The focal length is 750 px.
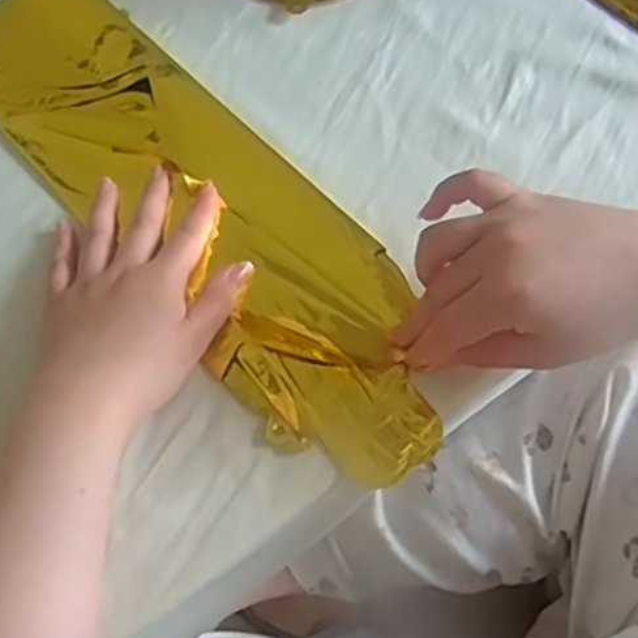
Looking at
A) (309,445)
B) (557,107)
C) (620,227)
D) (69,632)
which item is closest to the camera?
(69,632)

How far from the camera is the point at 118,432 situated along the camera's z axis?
14.27 inches

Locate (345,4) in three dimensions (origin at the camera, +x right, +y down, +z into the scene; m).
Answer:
(0.019, -0.228, 0.530)

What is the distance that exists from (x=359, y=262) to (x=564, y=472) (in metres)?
0.254

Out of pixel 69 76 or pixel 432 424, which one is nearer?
pixel 432 424

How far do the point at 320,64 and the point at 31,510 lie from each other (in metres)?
0.340

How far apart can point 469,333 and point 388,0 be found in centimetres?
28.8

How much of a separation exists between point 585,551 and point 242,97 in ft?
1.361

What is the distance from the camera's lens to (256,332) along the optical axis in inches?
16.65

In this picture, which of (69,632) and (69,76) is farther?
(69,76)

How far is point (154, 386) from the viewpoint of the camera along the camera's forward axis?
0.380 meters

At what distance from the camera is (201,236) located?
0.436 metres

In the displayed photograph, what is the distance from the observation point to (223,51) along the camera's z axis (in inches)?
20.12

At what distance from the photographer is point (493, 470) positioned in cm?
58.0

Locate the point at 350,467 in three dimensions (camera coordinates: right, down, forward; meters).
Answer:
(0.016, 0.076, 0.393)

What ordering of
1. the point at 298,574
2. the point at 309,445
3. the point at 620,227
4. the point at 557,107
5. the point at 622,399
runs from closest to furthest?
the point at 620,227
the point at 309,445
the point at 557,107
the point at 622,399
the point at 298,574

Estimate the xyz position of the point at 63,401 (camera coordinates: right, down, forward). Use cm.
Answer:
(-12.2, 3.9, 35.7)

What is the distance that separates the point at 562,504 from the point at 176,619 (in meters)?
0.302

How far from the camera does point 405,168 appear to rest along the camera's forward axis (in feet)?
1.559

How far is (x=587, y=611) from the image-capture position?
1.911 ft

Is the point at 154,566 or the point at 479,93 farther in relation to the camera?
the point at 479,93

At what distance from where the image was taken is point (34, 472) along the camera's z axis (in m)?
0.338

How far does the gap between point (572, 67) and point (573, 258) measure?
215 millimetres
